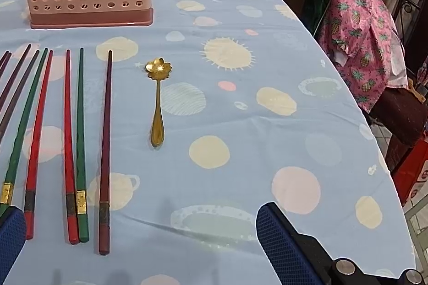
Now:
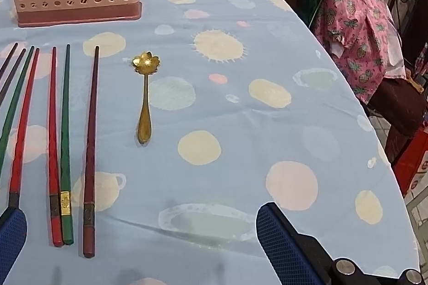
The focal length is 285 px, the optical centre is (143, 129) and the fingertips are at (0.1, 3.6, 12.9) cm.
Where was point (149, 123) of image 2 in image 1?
[162, 127]
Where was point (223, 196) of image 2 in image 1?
[232, 199]
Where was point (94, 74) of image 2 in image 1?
[108, 78]
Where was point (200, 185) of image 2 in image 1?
[209, 187]
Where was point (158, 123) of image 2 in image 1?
[170, 127]
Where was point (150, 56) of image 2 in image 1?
[163, 63]
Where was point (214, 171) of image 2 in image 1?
[223, 175]
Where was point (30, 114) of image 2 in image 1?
[44, 115]
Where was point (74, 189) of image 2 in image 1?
[90, 189]
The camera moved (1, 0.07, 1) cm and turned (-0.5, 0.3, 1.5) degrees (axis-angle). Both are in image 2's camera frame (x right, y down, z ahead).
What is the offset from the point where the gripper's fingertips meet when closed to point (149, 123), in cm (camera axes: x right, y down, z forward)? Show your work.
Same point in image 1: (162, 127)
Lens distortion: small
Without the rotation = (162, 127) rotated by (0.5, -0.3, -1.5) degrees = (160, 124)
Shift in x = 160 - 149 = 11 px
Pixels from centre = 160 - 143 = 17 px
Depth = (focal length * move right - pixels from centre * move ahead) / shift = (285 * 1 - 17 * 1) / 11 = (285 - 17) / 11 = 268 / 11 = 24.4 cm
Right of the camera = (x - centre x) * depth / focal length = (149 - 143) * 24.4 / 285 = 0.5 cm
Down from the camera = (y - centre y) * depth / focal length = (123 - 129) * 24.4 / 285 = -0.5 cm
From the fingertips = (right, down, depth) - fingertips = (0.5, -0.5, 24.4) - (0.1, 3.6, 12.9) = (0.4, -4.1, 11.5) cm
Between the fingers? no
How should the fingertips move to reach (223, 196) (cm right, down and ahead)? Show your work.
Same point in image 1: (232, 199)
Lens distortion: small
Without the rotation = (232, 199) rotated by (0.5, -0.3, -1.5) degrees = (232, 194)
Shift in x = 232 - 223 = 9 px, too small to triangulate
Depth ≈ 20.1 cm
Right of the camera ≈ 6.0 cm
Down from the camera ≈ 5.0 cm
From the fingertips = (right, down, depth) - fingertips = (6.0, 5.0, 20.1) - (0.1, 3.6, 12.9) = (5.9, 1.4, 7.2) cm
Between the fingers? no
